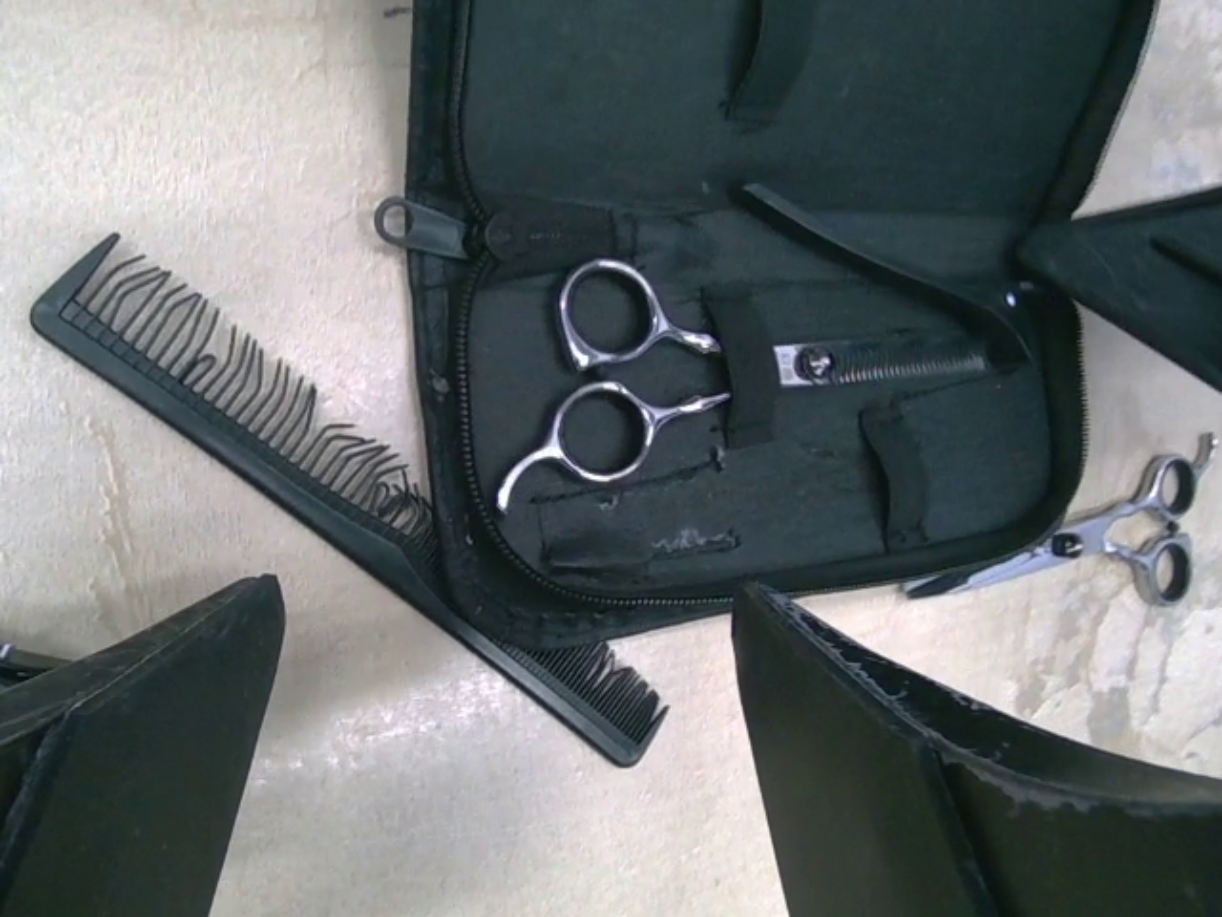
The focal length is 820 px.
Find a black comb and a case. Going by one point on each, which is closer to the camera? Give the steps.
Black comb: at (138, 325), depth: about 16.5 cm
Case: at (823, 157), depth: about 21.9 cm
Comparison: 16.5 < 21.9
Closer to the camera: black comb
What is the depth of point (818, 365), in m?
0.23
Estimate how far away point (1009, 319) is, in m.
0.26
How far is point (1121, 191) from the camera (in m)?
0.29
